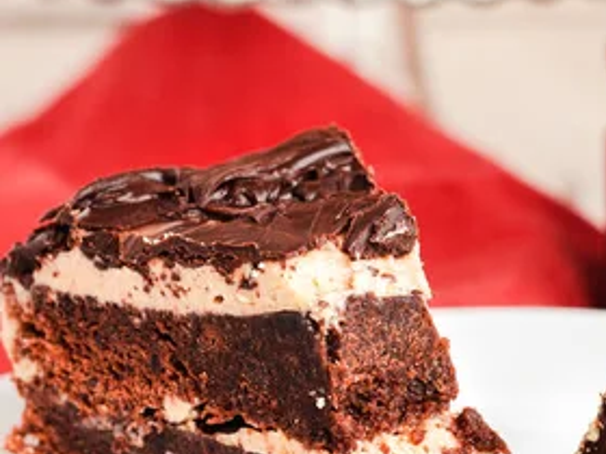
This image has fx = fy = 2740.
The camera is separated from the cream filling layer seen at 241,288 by 23.4 inches.
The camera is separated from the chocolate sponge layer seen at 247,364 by 23.8 inches.
